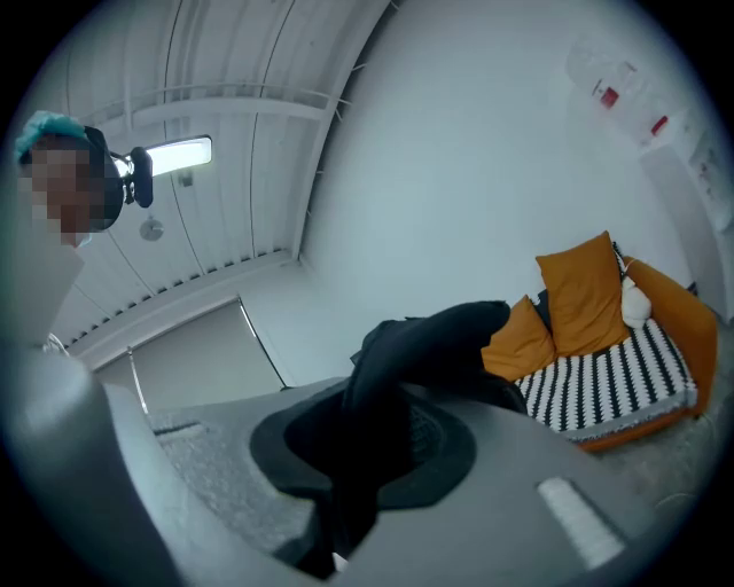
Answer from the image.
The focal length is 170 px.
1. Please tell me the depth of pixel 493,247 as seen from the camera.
It's roughly 88.2 centimeters from the lens.
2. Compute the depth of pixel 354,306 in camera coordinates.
The camera is 207.5 centimeters from pixel 354,306.
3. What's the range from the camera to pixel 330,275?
Roughly 222.1 centimeters.
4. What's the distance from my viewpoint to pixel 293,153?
It's about 141.1 centimeters away.
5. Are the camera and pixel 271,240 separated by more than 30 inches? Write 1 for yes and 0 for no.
1
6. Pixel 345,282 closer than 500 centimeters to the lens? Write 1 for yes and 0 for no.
1
